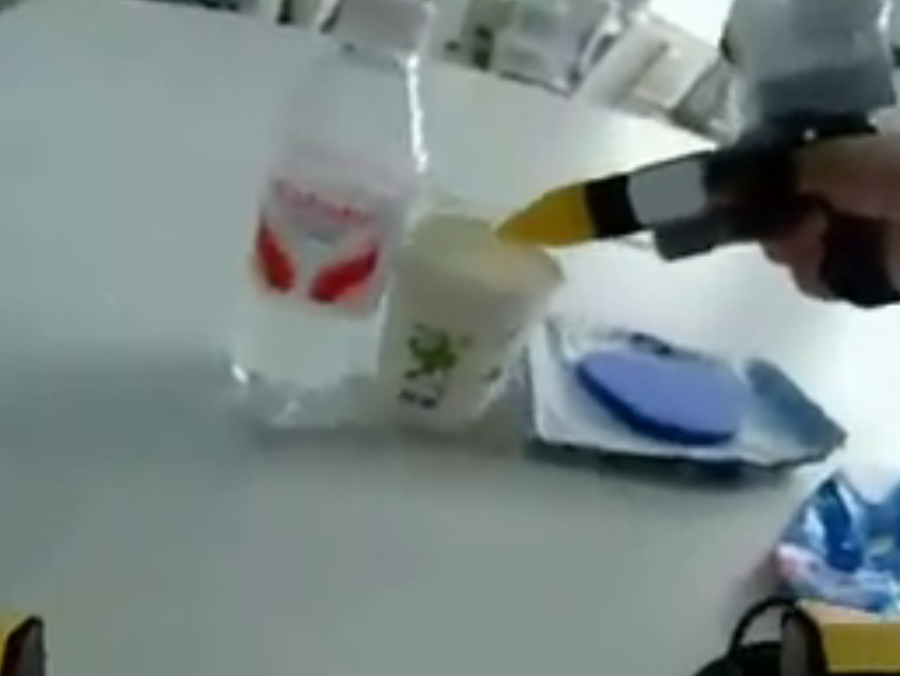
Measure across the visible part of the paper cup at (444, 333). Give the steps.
True size ≈ 9.3 cm
Endpoints: (400, 421), (496, 235)
Apparent size = √((496 - 400)² + (421 - 235)²) = 209 px
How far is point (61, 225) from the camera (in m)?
0.398
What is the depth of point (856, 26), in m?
0.241
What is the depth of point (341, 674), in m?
0.213
